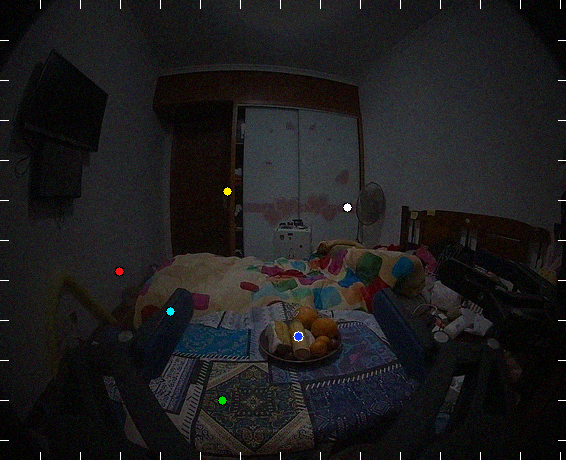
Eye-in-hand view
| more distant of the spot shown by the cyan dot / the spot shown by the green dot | the spot shown by the green dot |
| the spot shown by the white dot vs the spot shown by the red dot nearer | the spot shown by the red dot |
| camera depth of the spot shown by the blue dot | 1.4 feet |
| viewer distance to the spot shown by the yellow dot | 9.2 feet |
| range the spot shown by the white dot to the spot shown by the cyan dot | 8.3 feet |
